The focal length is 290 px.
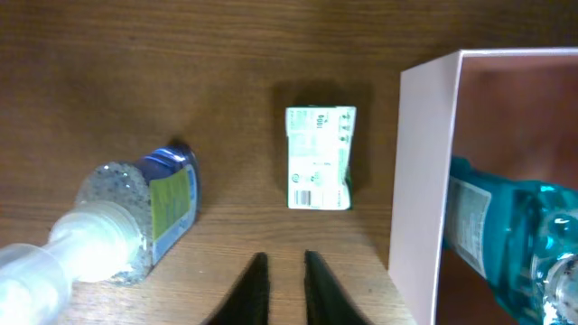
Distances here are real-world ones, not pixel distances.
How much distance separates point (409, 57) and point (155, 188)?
0.227 m

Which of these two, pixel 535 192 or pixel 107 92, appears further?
pixel 107 92

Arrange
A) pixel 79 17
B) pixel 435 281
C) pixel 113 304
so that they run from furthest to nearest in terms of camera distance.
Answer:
pixel 113 304
pixel 79 17
pixel 435 281

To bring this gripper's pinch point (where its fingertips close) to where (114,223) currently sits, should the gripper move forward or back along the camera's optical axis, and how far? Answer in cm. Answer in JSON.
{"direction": "forward", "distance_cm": 6.1}

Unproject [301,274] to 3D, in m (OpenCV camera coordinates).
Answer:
(0.011, 0.110, 0.289)

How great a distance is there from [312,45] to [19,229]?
0.340 m

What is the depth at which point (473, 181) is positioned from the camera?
192mm

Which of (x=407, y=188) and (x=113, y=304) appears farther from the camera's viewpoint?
(x=113, y=304)

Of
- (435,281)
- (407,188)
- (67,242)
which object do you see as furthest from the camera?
(407,188)

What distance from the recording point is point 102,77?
264mm

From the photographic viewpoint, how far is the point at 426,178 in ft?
0.657

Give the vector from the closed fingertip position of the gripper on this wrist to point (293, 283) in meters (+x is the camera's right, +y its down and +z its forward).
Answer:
(0.005, 0.085, 0.195)

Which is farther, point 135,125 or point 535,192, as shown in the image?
point 135,125

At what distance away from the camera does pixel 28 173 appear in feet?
0.926

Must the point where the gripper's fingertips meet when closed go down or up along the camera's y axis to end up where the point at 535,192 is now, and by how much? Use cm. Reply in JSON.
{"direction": "up", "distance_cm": 1.9}

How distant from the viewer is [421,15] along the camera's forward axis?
24.5 cm

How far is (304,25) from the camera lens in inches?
9.84

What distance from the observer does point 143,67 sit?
261 mm

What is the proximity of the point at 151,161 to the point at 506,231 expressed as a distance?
0.743ft

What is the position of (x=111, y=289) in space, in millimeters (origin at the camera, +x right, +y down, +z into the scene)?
(-184, 130, 300)

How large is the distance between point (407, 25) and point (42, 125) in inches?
13.52

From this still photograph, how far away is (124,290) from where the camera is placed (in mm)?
300

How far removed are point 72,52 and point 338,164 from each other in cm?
25.6

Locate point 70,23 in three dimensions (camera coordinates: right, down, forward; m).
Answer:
(-0.194, -0.124, 0.257)

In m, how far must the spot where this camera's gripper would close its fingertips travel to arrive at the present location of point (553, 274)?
0.122

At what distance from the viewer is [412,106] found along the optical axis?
229 mm

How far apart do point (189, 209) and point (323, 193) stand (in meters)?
0.113
